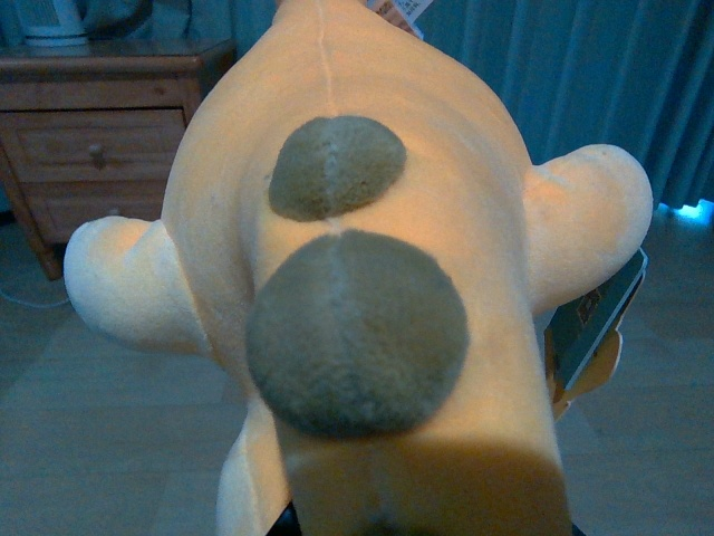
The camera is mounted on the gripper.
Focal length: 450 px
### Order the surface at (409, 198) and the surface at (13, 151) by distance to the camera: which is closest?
Looks like the surface at (409, 198).

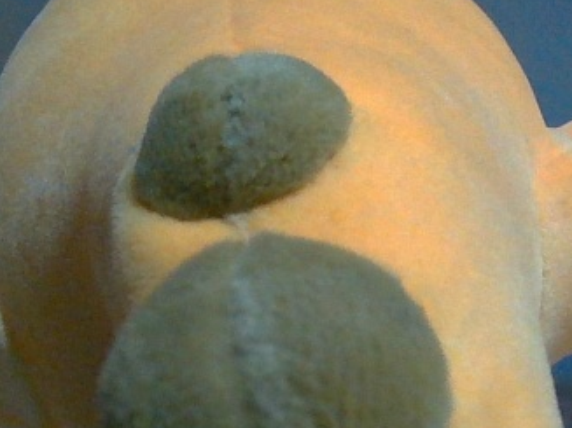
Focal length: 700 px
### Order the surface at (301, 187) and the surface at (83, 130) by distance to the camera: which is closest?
Looks like the surface at (301, 187).

